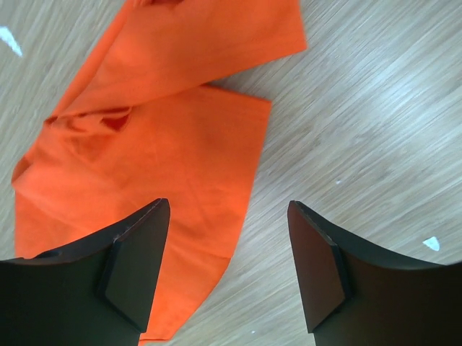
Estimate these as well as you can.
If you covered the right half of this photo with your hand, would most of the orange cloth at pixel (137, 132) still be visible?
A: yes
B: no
A
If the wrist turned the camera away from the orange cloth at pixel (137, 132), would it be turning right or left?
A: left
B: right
B
